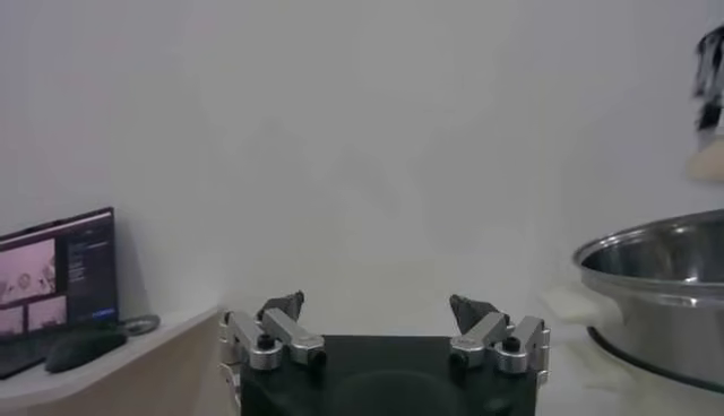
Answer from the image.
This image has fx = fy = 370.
### How far is it from the spot at pixel (x=652, y=247) over to the laptop @ (x=55, y=271)? (Unit: centimeters)
Close to 107.6 cm.

### what depth is the laptop @ (x=55, y=271) at
(Unit: centimeters)
80.2 cm, roughly.

### What distance separates the spot at pixel (x=414, y=172) from the spot at pixel (x=609, y=178)? (Unit: centimeters)
Approximately 33.0 cm.

### Looking at this photo, is the spot at pixel (x=652, y=247) or the spot at pixel (x=565, y=114) farther from where the picture was taken?
The spot at pixel (x=565, y=114), by depth.

### I'd like the distance from the camera to the spot at pixel (x=464, y=115). (Unit: centimeters)
66.7 cm or so.

### What's the depth to the spot at pixel (x=544, y=54)? (Unit: centimeters)
63.7 cm, roughly.

### How far does the spot at pixel (x=414, y=172) lie from the point of view of this shot? (Unit: centimeters)
About 68.9 cm.

